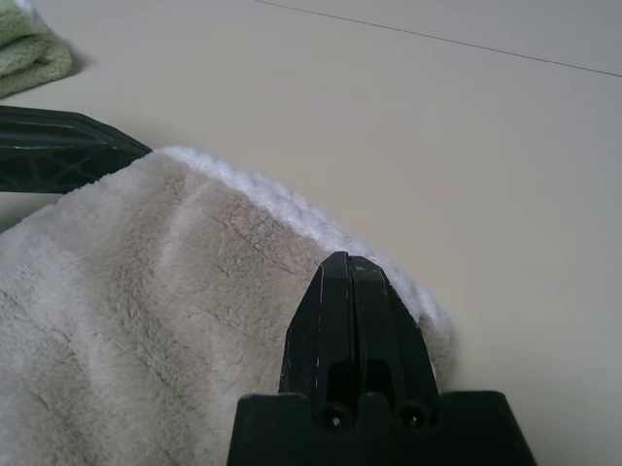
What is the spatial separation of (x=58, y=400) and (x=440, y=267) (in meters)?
0.142

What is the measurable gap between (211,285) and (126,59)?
28.1cm

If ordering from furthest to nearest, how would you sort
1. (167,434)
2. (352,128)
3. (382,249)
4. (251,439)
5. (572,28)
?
(572,28), (352,128), (382,249), (167,434), (251,439)

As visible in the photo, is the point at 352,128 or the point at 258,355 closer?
the point at 258,355

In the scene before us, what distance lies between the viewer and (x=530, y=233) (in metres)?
0.171

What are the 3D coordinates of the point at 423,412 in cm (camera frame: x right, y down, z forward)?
(1.9, 3.0, 6.3)

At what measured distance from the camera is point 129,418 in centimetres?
10.1

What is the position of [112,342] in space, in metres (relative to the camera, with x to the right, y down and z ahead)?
(-0.058, 0.032, 0.112)

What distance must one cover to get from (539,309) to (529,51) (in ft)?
0.769

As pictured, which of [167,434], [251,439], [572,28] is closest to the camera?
[251,439]

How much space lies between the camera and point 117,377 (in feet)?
0.350

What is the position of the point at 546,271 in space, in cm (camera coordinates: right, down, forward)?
(10.0, 1.5, 15.8)

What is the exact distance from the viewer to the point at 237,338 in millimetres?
117

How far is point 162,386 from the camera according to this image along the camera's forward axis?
4.21 inches

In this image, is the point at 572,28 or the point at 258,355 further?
the point at 572,28

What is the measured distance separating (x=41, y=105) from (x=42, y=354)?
24.1 cm

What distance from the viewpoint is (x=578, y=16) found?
32.6 cm

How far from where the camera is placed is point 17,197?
19.3 cm

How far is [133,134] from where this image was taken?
0.242m

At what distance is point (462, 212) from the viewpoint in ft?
0.597

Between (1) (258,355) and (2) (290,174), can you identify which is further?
(2) (290,174)

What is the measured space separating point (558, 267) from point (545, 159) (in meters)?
0.075

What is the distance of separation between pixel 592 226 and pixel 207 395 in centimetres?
17.9
